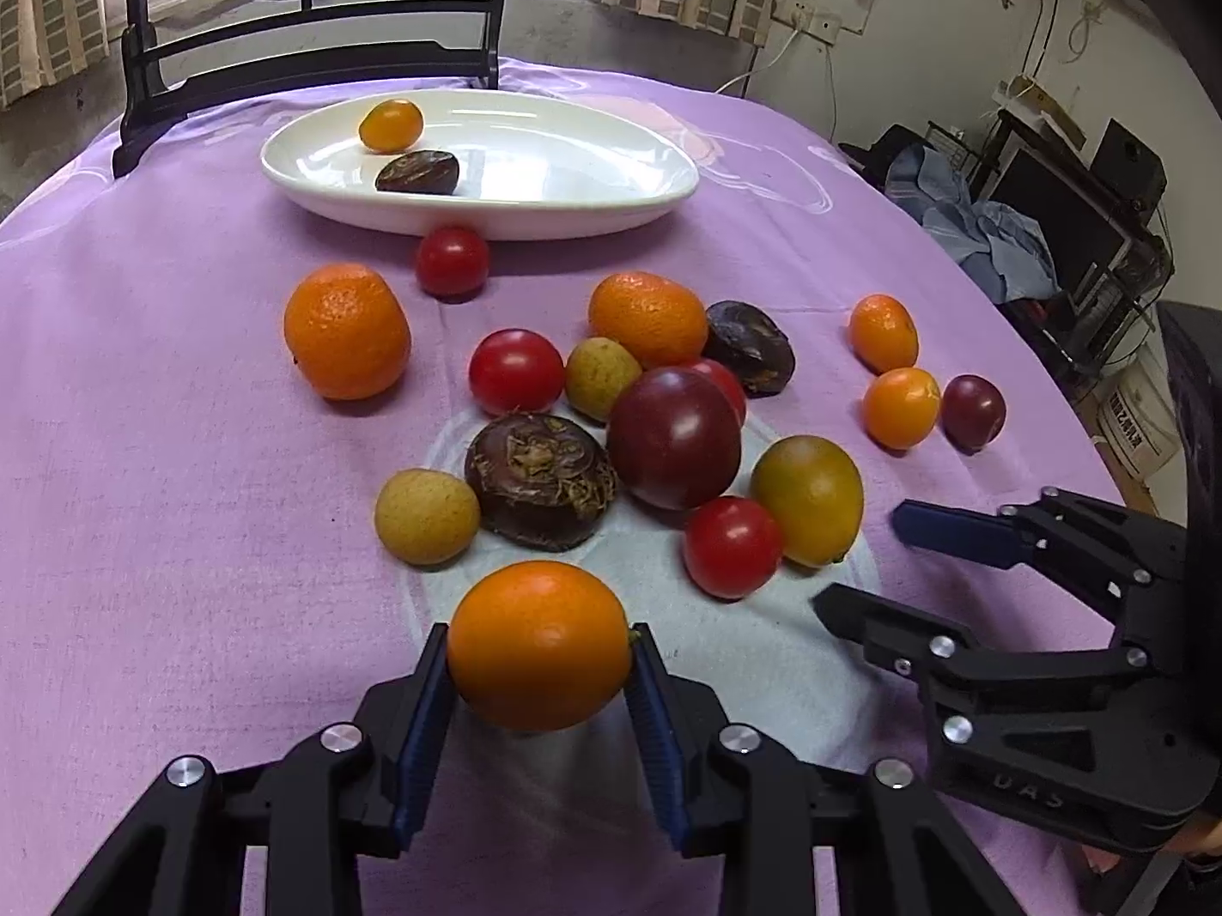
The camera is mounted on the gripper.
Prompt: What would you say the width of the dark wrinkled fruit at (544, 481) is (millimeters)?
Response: The dark wrinkled fruit at (544, 481): about 41 millimeters.

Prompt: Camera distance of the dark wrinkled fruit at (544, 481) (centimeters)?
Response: I'd estimate 13.9 centimeters.

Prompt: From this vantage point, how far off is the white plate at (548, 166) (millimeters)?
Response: Approximately 290 millimeters.

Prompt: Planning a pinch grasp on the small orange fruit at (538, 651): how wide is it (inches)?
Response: Something like 1.4 inches.

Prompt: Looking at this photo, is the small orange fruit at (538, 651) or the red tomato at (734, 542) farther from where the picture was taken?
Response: The red tomato is the more distant one.

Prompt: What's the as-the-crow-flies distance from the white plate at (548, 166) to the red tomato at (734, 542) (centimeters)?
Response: 28.3 centimeters or so.

